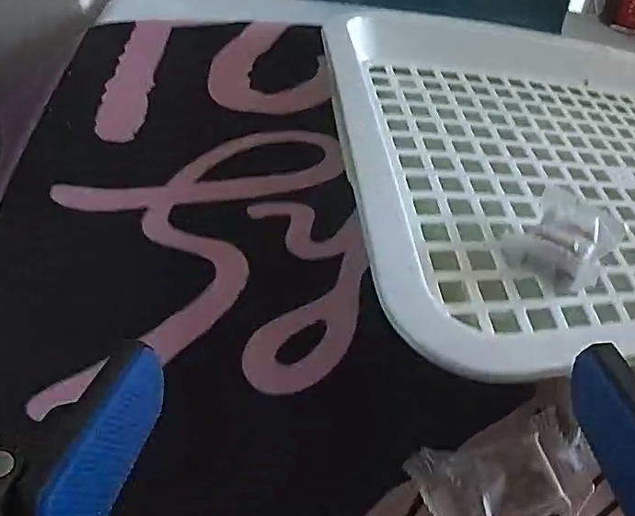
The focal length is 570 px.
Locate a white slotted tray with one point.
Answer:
(563,367)

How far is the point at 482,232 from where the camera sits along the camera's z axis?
0.750 feet

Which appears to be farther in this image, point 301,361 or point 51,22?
point 51,22

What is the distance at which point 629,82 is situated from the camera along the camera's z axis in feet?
1.168

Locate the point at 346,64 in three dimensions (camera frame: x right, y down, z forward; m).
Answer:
(0.014, -0.095, 0.266)

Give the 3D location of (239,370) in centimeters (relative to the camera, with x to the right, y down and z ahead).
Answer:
(-2.6, 3.7, 18.2)

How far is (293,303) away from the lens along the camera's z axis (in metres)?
0.204

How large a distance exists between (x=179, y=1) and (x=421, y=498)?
38.1 centimetres

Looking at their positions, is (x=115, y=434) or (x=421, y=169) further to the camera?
(x=421, y=169)

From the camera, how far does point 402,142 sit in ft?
0.883

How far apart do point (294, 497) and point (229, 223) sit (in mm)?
115

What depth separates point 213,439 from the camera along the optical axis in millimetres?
164

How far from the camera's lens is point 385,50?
327 mm

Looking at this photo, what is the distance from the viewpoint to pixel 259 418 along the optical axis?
0.561 ft

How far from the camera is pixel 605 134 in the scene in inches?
12.06

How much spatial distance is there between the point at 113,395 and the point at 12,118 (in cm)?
42.3

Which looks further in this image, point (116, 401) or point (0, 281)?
point (0, 281)

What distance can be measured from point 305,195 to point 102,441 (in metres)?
0.172
